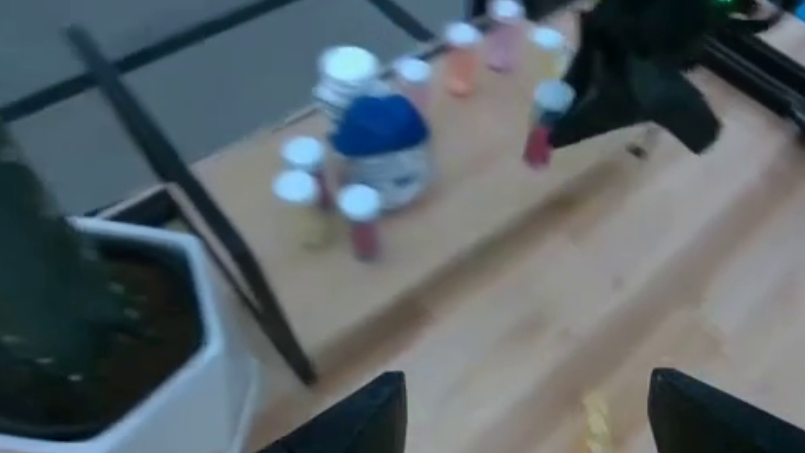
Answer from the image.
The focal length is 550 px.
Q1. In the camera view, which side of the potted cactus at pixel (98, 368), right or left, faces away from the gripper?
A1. Left.

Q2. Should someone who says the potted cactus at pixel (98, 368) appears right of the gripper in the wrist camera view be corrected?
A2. Yes.

